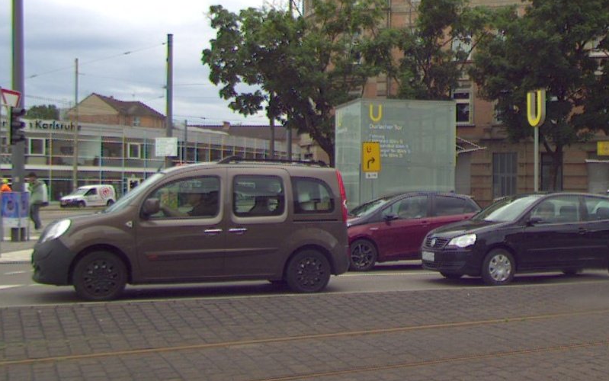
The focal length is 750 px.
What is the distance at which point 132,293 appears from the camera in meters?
9.31

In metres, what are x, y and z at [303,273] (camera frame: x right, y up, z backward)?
(0.01, -1.09, -10.43)

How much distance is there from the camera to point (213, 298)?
353 inches

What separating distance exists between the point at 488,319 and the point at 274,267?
337cm

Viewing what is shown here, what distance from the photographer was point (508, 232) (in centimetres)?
1140

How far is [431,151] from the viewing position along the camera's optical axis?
24.6m

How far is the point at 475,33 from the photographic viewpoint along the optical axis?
126 ft

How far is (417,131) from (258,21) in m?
14.5

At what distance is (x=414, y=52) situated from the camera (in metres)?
37.0

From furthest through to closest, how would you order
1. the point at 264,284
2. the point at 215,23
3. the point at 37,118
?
the point at 37,118, the point at 215,23, the point at 264,284

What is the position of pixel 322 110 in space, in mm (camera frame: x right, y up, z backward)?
(955, 3809, -37544)

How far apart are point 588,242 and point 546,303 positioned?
3.38 metres

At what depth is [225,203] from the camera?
33.5 feet

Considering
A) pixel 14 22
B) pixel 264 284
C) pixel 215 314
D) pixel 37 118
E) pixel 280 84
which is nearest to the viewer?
pixel 215 314

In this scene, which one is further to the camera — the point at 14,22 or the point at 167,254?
the point at 14,22

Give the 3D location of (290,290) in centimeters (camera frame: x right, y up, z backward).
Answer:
(-15, -121, -951)

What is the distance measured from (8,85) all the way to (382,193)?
1135 centimetres

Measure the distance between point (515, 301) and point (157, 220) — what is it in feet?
15.1

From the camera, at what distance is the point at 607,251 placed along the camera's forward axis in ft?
39.3

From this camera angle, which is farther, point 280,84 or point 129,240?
point 280,84

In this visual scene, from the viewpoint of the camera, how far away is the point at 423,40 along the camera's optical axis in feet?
122

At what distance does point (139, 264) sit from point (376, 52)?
26361mm

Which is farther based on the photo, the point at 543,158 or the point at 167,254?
the point at 543,158
